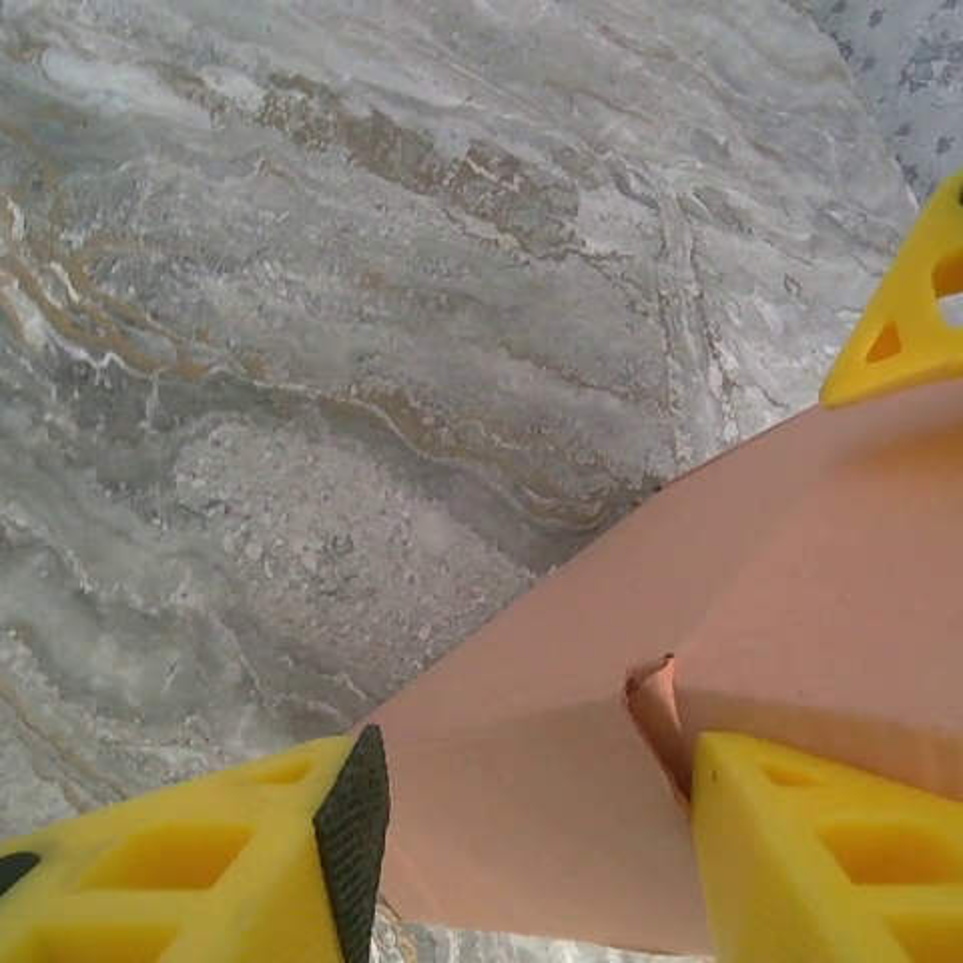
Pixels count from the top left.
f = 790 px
Query: Looking at this frame, should the TCP go left to align with the salmon-orange thin-cardboard paper box located at x=859, y=590?
Result: no
Query: Going by the picture from the wrist, should the gripper shift up or shift down to point at the salmon-orange thin-cardboard paper box located at x=859, y=590?
Result: The gripper should go up.
